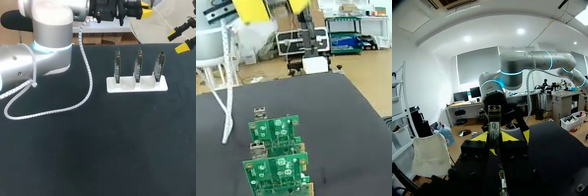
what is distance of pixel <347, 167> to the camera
~0.36 meters
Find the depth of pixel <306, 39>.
~2.64 meters
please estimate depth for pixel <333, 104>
~0.59 meters
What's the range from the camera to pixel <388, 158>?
~0.37 meters
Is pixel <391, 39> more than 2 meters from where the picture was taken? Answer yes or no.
Yes
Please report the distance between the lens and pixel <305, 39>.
~2.64 meters
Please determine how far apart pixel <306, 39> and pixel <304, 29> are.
~0.13 meters
